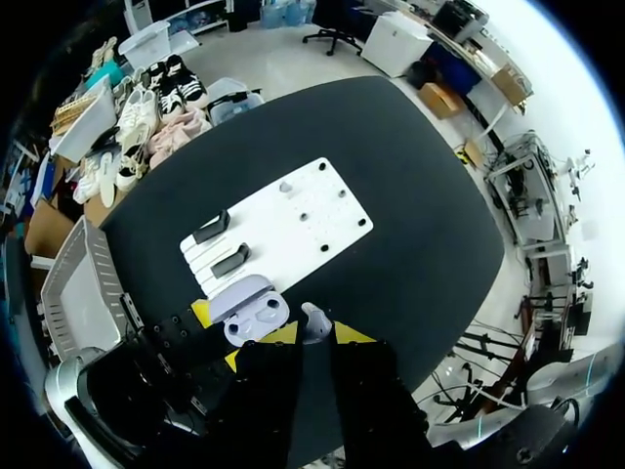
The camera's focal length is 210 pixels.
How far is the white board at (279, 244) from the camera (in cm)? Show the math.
Real size ≈ 15.8 cm
Opposite edges: (248, 198), (302, 278)
Size in the image = √((302 − 248)² + (278 − 198)²) = 97 px
Distance from the camera = focal length × real size / size in the image = 210 × 15.8 / 97 = 34.2 cm
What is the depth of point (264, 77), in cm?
124.5
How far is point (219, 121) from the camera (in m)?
0.926
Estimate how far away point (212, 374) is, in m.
0.122
